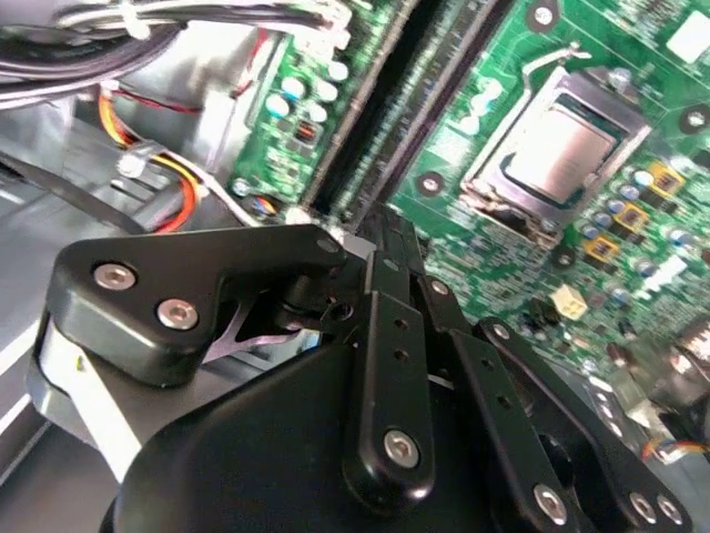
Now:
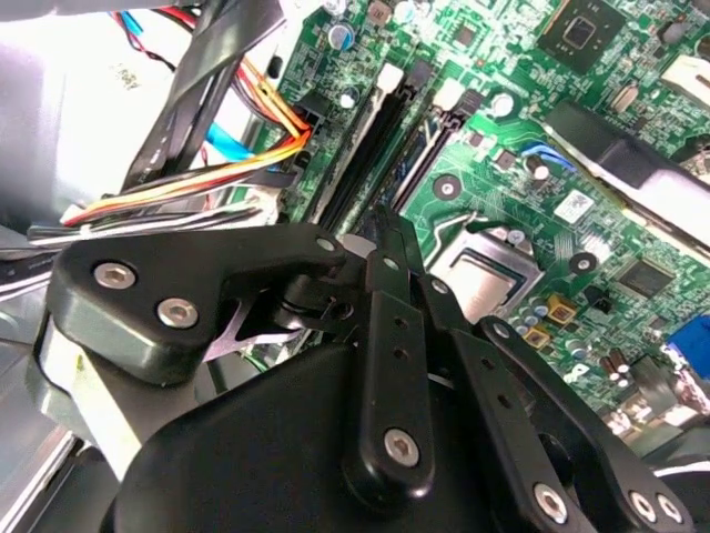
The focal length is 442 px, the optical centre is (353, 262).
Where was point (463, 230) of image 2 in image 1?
[558, 70]
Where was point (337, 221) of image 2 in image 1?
[412, 59]
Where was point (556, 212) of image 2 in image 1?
[670, 46]
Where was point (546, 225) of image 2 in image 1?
[656, 66]
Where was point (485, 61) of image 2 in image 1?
out of view
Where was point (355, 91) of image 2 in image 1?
out of view
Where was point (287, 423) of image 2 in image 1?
on the gripper
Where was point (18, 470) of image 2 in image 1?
[37, 291]
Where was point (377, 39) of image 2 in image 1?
out of view
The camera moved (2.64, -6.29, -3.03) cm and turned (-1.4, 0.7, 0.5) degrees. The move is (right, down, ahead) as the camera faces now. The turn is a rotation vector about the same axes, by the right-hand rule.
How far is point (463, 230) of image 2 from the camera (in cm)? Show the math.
Same point in image 1: (558, 70)
Lens distortion: small
Without the rotation = (558, 70) rotated by (1.4, -0.7, -0.5) degrees = (552, 56)
Shift in y = 56 − 230 = -174 px
Pixels from centre = 56 − 262 = -206 px
Depth = (focal length × move down − pixels from centre × move ahead) / shift = (442 × (-6.29) − (-206) × (-3.03)) / (-174) = (-2780.18 − 624.18) / (-174) = -3404.36 / (-174) = 19.6 cm
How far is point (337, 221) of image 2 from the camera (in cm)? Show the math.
Same point in image 1: (412, 59)
Lens distortion: small
Without the rotation = (412, 59) rotated by (1.4, -0.7, -0.5) degrees = (405, 46)
Shift in y = 46 − 221 = -175 px
Pixels from centre = 46 − 262 = -216 px
Depth = (focal length × move down − pixels from centre × move ahead) / shift = (442 × (-6.29) − (-216) × (-3.03)) / (-175) = (-2780.18 − 654.48) / (-175) = -3434.66 / (-175) = 19.6 cm
